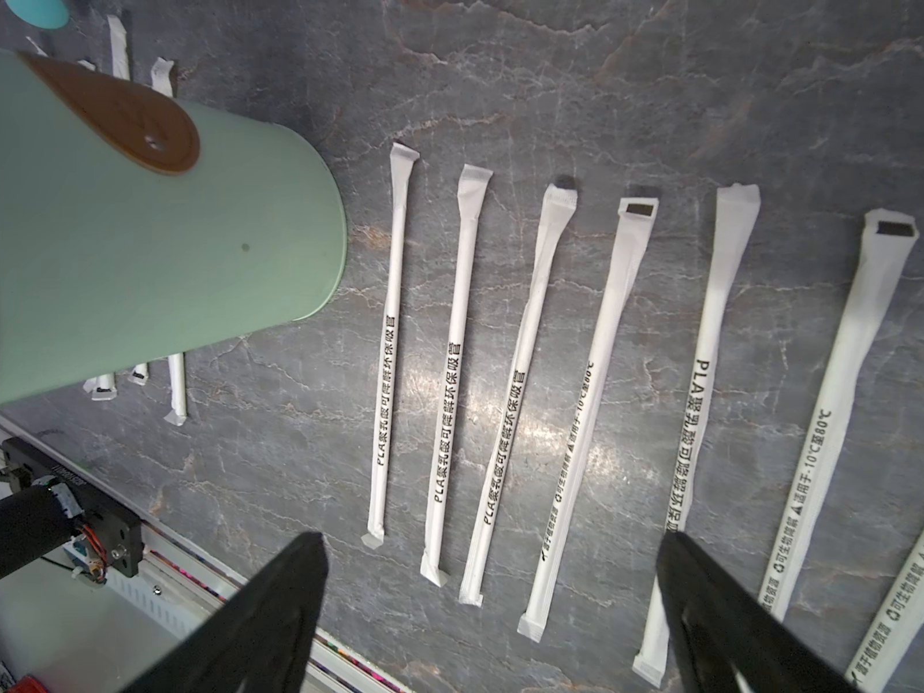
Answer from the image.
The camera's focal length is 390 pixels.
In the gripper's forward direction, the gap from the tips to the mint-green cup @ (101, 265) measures 2.0 in.
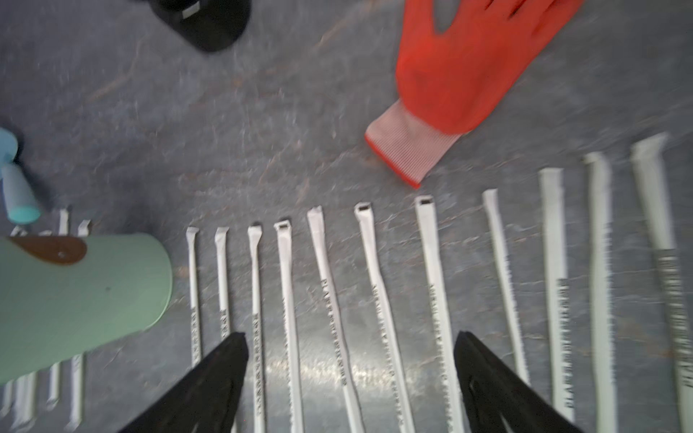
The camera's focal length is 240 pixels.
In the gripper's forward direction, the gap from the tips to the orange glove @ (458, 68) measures 6.8 in.
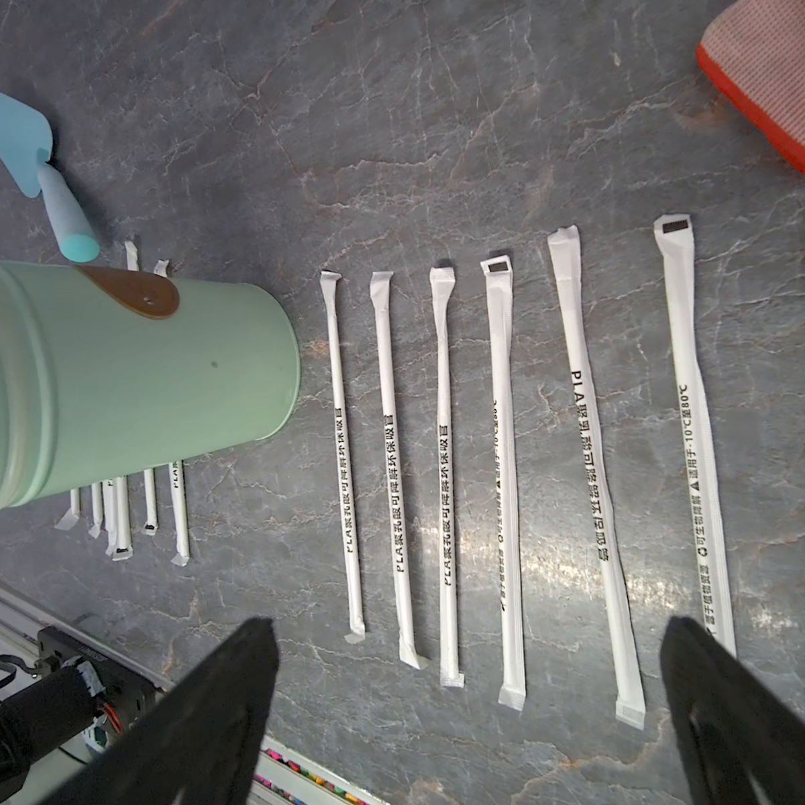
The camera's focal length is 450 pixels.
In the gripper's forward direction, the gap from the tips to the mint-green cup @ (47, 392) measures 3.9 in.
